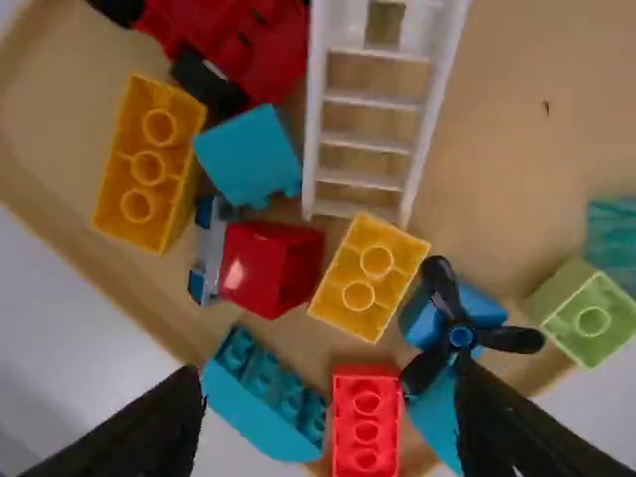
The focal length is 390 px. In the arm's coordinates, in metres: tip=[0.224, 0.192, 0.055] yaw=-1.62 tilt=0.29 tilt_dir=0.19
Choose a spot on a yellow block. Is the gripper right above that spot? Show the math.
Yellow block: pixel (379, 257)
Spot straight below the gripper: (338, 299)
Gap right in the picture ≈ 0.015 m
Gap up in the picture ≈ 0.018 m
Picture right, in the arm's axes = (cos(yaw), sin(yaw)) = (cos(-1.62), sin(-1.62)) = (-0.049, -0.999)
Picture up, in the arm's axes = (-sin(yaw), cos(yaw)) = (0.999, -0.049)
Move = gap right · picture right + gap up · picture up = 0.015 · (-0.049, -0.999) + 0.018 · (0.999, -0.049) = (0.017, -0.016) m
Goal = tip + move = (0.224, 0.192) + (0.017, -0.016) = (0.241, 0.176) m
Length of the move = √(0.017² + (-0.016)²) = 0.023 m
Lined up (within 0.02 m)? 0.023 ≥ 0.02, so no
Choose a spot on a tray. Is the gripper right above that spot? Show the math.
Tray: pixel (535, 138)
Spot straight below the gripper: (338, 299)
Gap right in the picture ≈ 0.081 m
Gap up in the picture ≈ 0.064 m
Picture right, in the arm's axes = (cos(yaw), sin(yaw)) = (cos(-1.62), sin(-1.62)) = (-0.049, -0.999)
Picture up, in the arm's axes = (-sin(yaw), cos(yaw)) = (0.999, -0.049)
Move = gap right · picture right + gap up · picture up = 0.081 · (-0.049, -0.999) + 0.064 · (0.999, -0.049) = (0.060, -0.084) m
Goal = tip + move = (0.224, 0.192) + (0.060, -0.084) = (0.284, 0.108) m
Length of the move = √(0.060² + (-0.084)²) = 0.103 m
Lined up (within 0.02 m)? 0.103 ≥ 0.02, so no
